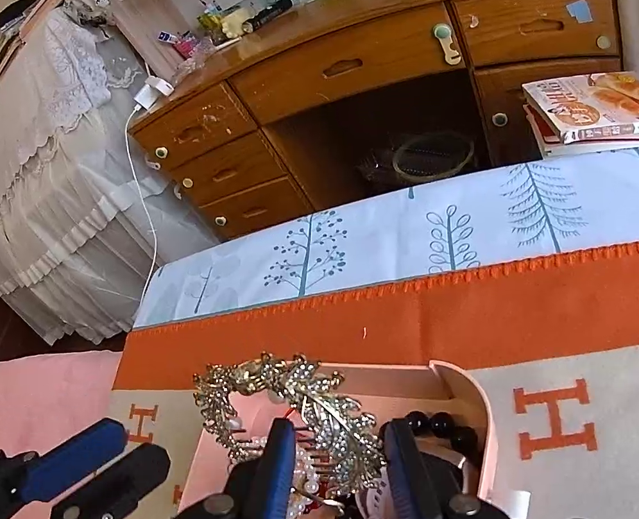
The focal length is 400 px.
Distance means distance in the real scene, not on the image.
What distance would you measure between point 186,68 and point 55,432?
99.4 cm

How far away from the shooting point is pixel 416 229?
0.321 m

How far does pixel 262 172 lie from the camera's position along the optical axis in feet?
3.367

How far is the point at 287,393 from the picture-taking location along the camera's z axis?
118 mm

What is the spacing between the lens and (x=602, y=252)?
223mm

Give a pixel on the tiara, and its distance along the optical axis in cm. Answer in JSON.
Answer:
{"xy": [299, 398], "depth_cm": 11.6}

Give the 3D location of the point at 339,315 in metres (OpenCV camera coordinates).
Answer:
(0.015, 0.043, 0.297)

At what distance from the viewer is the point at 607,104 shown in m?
0.450

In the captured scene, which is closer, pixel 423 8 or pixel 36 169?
pixel 423 8

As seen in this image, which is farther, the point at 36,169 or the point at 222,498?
the point at 36,169

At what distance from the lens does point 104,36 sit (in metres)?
0.928

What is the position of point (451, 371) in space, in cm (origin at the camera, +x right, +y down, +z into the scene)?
(6.6, 5.5, 18.2)

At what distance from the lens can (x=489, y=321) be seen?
0.235 meters

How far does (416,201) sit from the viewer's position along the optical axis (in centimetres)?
34.2

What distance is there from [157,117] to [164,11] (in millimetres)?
531

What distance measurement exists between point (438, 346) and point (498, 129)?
2.353 ft

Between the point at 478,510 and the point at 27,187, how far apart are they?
5.083 ft

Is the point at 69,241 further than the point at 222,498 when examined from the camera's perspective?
Yes
